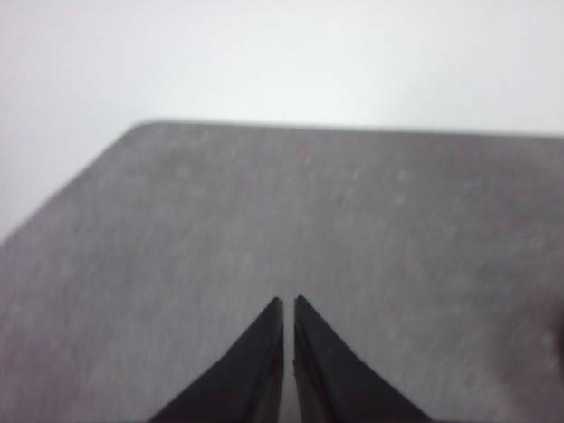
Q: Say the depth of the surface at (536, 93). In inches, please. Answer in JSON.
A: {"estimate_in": 27.1}
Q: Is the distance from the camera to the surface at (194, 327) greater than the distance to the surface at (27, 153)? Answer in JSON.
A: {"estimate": false}
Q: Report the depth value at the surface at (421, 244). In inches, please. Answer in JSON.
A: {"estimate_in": 16.7}
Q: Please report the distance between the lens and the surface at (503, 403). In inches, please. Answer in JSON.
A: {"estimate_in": 10.5}
